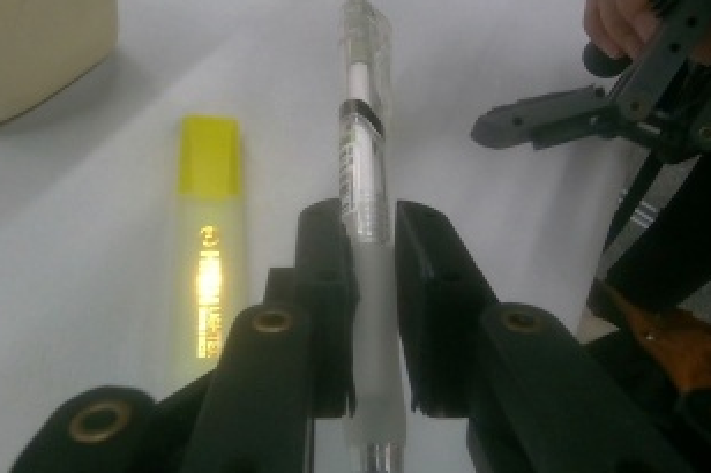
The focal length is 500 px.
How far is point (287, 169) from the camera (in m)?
0.217
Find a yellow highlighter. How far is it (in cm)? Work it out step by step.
Location: (211, 261)
Edge pixels: (176, 250), (243, 254)
Size in the image = sqrt((243 - 176)^2 + (254 - 250)^2) = 67 px
True size: about 2.3 cm
Distance = focal length * true size / size in the image = 500 * 2.3 / 67 = 17.2 cm
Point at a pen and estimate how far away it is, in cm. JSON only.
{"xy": [377, 425], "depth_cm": 7.8}
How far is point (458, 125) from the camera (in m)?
0.259
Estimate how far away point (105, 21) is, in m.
0.201
